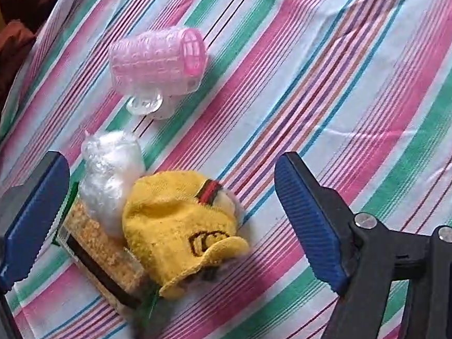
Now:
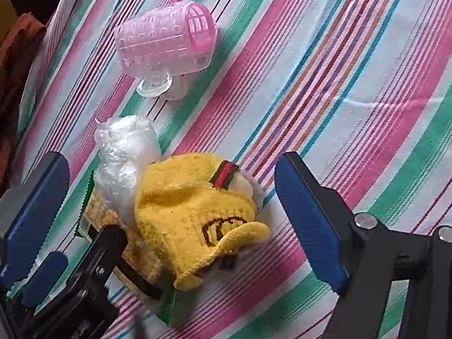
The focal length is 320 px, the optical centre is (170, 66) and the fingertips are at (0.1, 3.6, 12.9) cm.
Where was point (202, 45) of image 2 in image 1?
[193, 69]
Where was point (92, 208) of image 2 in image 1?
[72, 218]
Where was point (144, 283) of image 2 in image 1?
[121, 293]
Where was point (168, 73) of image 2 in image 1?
[160, 93]
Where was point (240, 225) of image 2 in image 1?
[223, 238]
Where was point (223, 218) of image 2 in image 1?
[208, 231]
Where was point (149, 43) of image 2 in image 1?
[142, 63]
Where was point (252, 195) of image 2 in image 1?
[234, 212]
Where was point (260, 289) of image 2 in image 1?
[237, 301]
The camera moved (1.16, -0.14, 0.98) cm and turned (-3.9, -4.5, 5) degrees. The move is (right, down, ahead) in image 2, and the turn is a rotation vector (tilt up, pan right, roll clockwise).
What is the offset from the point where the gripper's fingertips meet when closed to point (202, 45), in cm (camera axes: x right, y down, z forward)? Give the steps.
Same point in image 1: (193, 69)
Lens distortion: small
With the camera's turn undone = (193, 69) rotated by (3.9, 4.5, -5) degrees = (218, 44)
Disparity in x = 218 - 202 = 16 px
Pixels from centre = 218 - 170 = 48 px
Depth = (focal length * move right - pixels from centre * move ahead) / disparity = (320 * 1.16 - 48 * 0.98) / 16 = (371.2 - 47.04) / 16 = 324.16 / 16 = 20.3 cm
Right of the camera = (x - centre x) * depth / focal length = (202 - 170) * 20.3 / 320 = 2.0 cm
Down from the camera = (y - centre y) * depth / focal length = (45 - 66) * 20.3 / 320 = -1.3 cm
From the fingertips = (right, down, depth) - fingertips = (2.0, -1.3, 20.3) - (0.1, 3.6, 12.9) = (1.9, -4.9, 7.4) cm
If I closed now, would that point be between the fingertips? no
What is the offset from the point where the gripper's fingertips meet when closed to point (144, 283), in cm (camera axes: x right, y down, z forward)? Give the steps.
Same point in image 1: (121, 293)
Lens distortion: large, but it has little effect on this depth
With the camera's turn undone = (121, 293) rotated by (3.9, 4.5, -5) degrees = (166, 263)
Disparity in x = 166 - 144 = 22 px
Pixels from centre = 166 - 170 = -4 px
Depth = (focal length * move right - pixels from centre * move ahead) / disparity = (320 * 1.16 - (-4) * 0.98) / 22 = (371.2 - (-3.92)) / 22 = 375.12 / 22 = 17.1 cm
Right of the camera: about -1.7 cm
Down from the camera: about 14.0 cm
From the fingertips = (right, down, depth) - fingertips = (-1.7, 14.0, 17.1) - (0.1, 3.6, 12.9) = (-1.8, 10.4, 4.2) cm
If I closed now, would that point be between the fingertips? no
